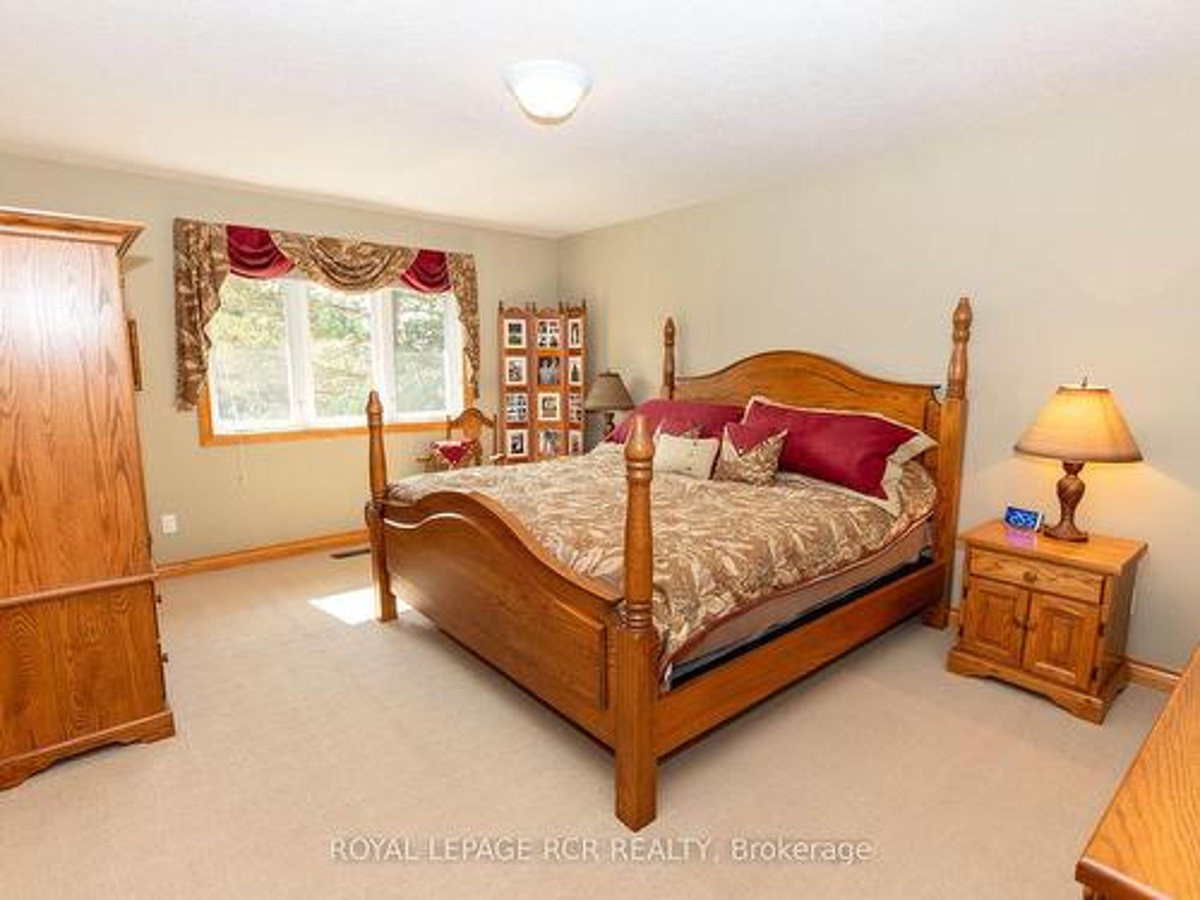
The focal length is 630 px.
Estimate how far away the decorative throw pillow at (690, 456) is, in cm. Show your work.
Endpoints: (653, 453), (716, 459)
Actual size ≈ 33.6 cm
Apparent size = √((716 - 653)² + (459 - 453)²) = 63 px
Depth = focal length · actual size / apparent size = 630 · 33.6 / 63 = 336.0 cm
